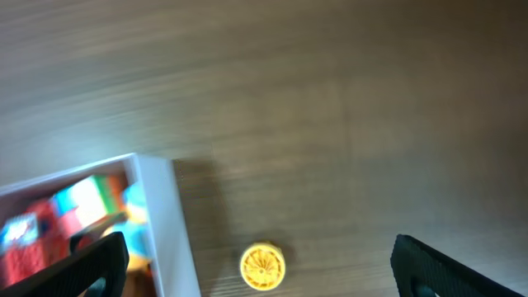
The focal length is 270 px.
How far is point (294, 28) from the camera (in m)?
0.354
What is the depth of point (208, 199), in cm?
33.8
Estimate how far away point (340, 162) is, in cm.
33.0
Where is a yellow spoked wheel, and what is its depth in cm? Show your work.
Position in the image: (262, 264)
Endpoints: (240, 266), (285, 266)
Apparent span = 285 - 240 = 45 px
Actual span: about 5.0 cm
Depth = focal length * actual span / apparent span = 270 * 5.0 / 45 = 30.0 cm
